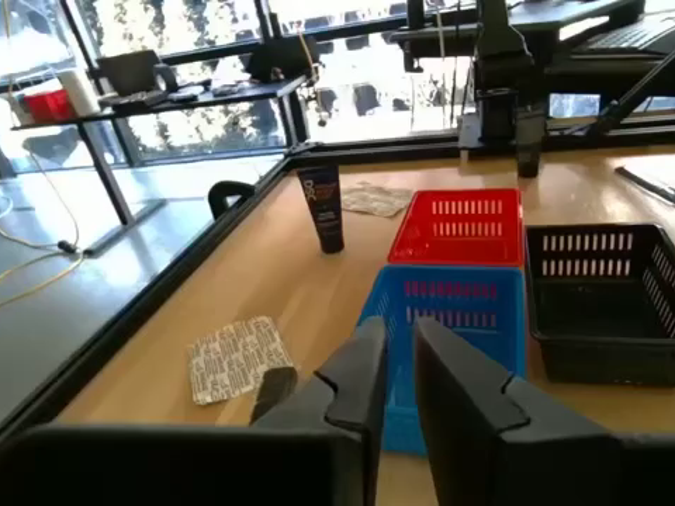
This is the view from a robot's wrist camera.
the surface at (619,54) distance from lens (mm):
849
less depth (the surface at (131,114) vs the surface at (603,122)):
surface at (603,122)
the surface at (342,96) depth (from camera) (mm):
3319
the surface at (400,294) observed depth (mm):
358
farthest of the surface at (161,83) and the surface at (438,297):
surface at (161,83)
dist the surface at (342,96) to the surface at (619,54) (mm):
2633
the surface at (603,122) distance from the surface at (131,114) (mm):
2043
